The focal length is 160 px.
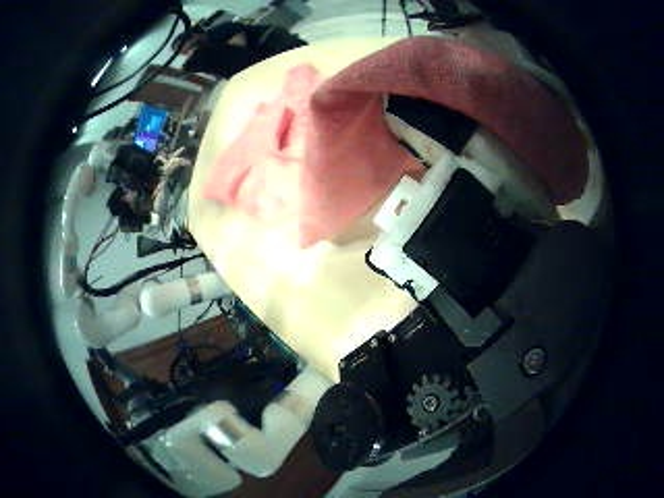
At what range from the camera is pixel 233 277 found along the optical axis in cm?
41.9

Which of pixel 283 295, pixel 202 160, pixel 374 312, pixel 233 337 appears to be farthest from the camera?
pixel 233 337

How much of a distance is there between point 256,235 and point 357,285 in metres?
0.25

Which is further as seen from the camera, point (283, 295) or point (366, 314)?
point (283, 295)

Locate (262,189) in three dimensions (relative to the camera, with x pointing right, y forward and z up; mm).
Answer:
(-127, 286, 108)

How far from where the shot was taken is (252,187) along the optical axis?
0.962 ft

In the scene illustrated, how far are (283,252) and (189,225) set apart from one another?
0.65m

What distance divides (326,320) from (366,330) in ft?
0.25

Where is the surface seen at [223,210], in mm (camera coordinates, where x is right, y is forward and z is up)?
(-313, 413, 103)

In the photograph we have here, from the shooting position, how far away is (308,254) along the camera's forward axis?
283 mm

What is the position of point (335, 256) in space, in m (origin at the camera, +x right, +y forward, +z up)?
(0.014, 0.258, -0.019)

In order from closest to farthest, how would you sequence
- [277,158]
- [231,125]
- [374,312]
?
[374,312] → [277,158] → [231,125]

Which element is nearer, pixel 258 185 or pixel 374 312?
pixel 374 312

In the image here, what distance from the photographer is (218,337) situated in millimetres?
1344

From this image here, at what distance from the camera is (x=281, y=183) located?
0.27m

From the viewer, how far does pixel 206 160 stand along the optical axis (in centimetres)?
47.2

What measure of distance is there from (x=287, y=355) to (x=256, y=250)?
35.4 centimetres

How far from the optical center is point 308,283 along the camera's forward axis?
0.29m

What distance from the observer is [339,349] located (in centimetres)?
27.3

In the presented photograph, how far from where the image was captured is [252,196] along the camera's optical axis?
0.30m

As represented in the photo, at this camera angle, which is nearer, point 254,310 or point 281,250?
point 281,250

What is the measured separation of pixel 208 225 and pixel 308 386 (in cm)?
58.0

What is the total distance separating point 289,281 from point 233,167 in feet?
1.01
